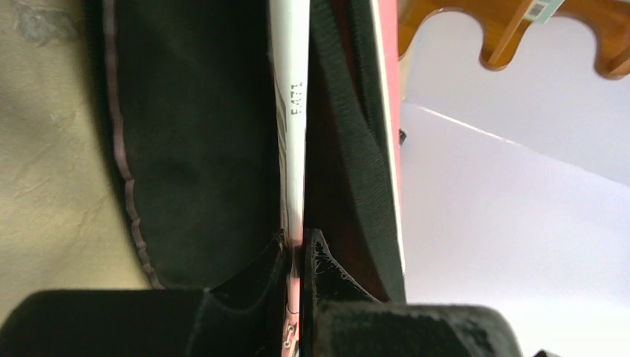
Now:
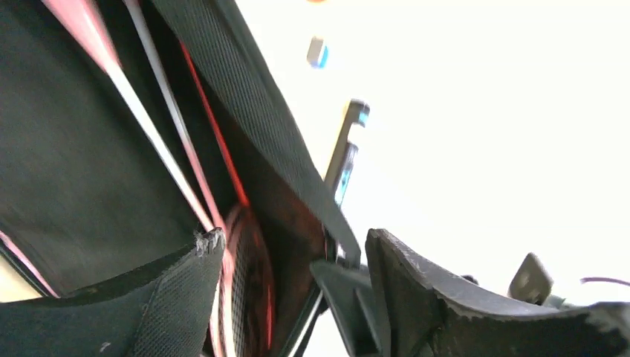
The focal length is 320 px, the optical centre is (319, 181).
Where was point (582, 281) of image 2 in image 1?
out of view
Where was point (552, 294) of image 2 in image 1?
out of view
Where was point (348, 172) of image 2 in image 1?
hidden
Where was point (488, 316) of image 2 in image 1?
on the gripper
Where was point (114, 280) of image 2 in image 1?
on the gripper
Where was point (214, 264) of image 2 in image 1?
on the gripper
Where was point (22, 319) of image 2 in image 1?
on the gripper
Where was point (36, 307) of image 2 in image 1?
on the gripper
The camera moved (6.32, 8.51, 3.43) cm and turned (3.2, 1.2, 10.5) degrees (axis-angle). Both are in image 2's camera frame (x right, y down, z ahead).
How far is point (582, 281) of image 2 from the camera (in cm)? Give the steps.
In image 1: out of view, so can't triangulate
Depth by eye ≈ 20.5 cm
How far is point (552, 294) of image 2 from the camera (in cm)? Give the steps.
In image 1: out of view, so can't triangulate
Depth by eye ≈ 19.5 cm
